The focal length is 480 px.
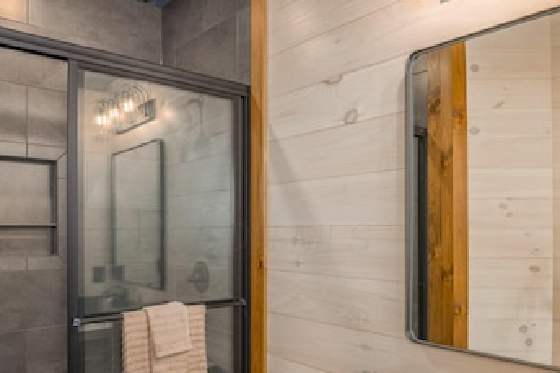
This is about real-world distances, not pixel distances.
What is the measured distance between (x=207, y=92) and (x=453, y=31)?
950 millimetres

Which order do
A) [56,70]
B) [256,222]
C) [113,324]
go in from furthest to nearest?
1. [56,70]
2. [256,222]
3. [113,324]

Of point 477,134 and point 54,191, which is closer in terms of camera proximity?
point 477,134

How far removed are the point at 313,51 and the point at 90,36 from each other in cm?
136

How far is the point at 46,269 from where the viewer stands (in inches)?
90.5

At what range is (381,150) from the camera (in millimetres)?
1600

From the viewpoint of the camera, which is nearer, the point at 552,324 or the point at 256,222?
the point at 552,324

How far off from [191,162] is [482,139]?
1.05m

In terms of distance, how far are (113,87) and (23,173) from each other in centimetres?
93

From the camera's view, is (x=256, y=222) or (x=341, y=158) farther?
(x=256, y=222)

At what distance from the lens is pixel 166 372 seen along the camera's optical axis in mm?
1682

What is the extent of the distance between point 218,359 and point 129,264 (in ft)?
1.87

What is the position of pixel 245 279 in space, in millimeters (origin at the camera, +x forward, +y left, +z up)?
(2016, 150, -399)

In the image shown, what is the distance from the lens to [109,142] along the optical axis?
66.2 inches

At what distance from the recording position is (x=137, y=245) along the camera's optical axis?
171 cm

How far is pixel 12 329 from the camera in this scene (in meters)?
2.18

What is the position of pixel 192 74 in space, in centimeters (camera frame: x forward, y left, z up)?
(192, 34, 43)

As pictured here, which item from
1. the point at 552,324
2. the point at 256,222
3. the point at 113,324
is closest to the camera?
the point at 552,324

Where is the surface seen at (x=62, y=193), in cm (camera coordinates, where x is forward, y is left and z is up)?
(237, 107, -4)

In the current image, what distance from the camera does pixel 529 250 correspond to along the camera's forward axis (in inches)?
48.5

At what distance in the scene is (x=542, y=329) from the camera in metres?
1.18

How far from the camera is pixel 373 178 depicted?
1614mm

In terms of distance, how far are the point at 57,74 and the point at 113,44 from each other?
0.38 m
